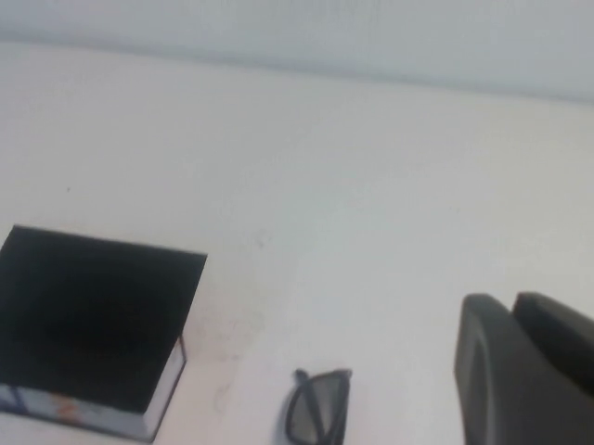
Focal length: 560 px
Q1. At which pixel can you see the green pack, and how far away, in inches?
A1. I can't answer that: there isn't a green pack in the photo.

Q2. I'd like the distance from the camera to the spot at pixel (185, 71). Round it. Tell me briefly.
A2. Roughly 31 inches from the viewpoint.

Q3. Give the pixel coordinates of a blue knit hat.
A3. I'd need a view that shows the blue knit hat, and this one doesn't.

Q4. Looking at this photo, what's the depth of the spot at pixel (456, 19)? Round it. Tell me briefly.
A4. 27 inches.

